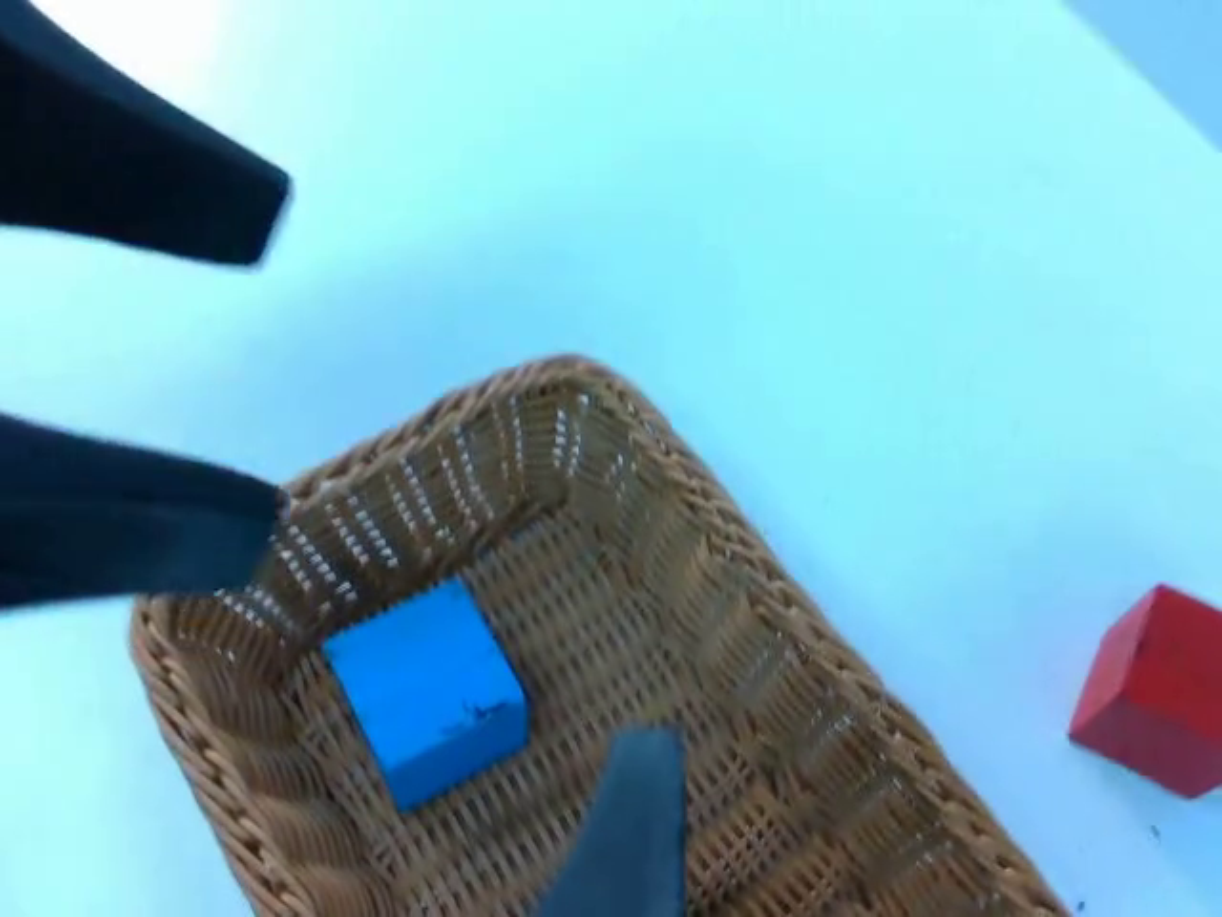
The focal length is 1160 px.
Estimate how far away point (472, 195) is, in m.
0.552
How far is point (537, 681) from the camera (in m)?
0.429
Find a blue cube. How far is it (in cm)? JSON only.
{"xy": [426, 677], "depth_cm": 37.5}
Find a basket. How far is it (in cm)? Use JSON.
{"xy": [638, 606], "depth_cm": 44.4}
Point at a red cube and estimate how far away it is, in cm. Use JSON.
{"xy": [1148, 711], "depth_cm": 39.1}
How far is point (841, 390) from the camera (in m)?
0.506
